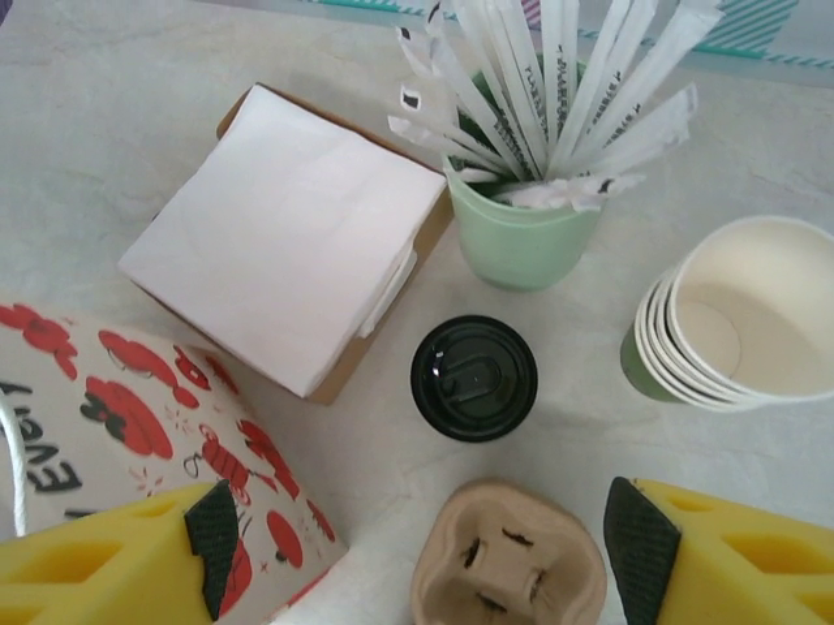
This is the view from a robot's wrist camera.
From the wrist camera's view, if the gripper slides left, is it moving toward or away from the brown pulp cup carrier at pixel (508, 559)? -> away from
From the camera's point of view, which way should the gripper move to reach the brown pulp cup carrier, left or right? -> right
